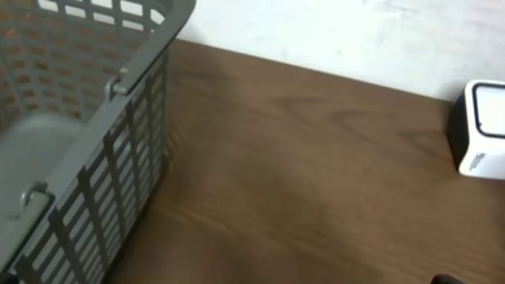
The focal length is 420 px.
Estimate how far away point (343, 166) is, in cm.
60.4
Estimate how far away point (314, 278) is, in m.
0.50
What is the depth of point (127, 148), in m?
0.37
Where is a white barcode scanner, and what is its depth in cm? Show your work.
Pixel: (490, 121)
Opposite edges: (491, 81), (491, 178)
Size in the image = 178 − 81 = 97 px
Physical size ≈ 13.8 cm
Distance from the camera = focal length × physical size / size in the image = 420 × 13.8 / 97 = 59.8 cm
